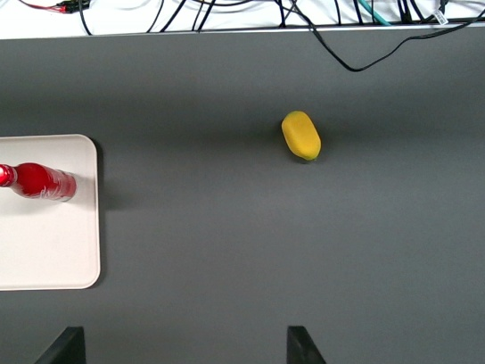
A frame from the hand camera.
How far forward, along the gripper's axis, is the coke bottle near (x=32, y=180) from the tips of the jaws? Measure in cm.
32.2 cm
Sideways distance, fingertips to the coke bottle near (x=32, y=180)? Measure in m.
left by 0.227 m
